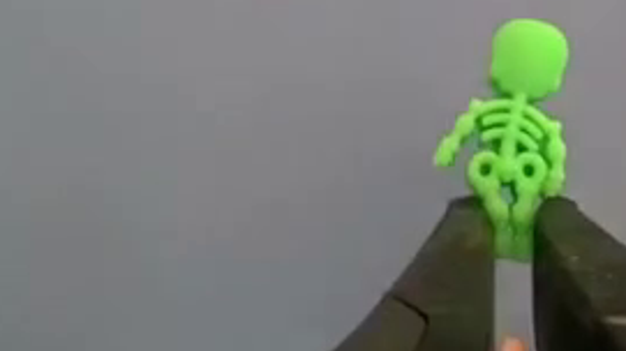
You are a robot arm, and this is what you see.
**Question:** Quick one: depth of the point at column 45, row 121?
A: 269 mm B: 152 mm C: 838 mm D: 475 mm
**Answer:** B

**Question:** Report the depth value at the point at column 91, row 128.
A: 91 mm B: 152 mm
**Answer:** B

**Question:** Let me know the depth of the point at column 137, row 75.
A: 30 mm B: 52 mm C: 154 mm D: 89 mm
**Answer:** C

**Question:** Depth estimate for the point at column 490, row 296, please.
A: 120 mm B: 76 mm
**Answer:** B

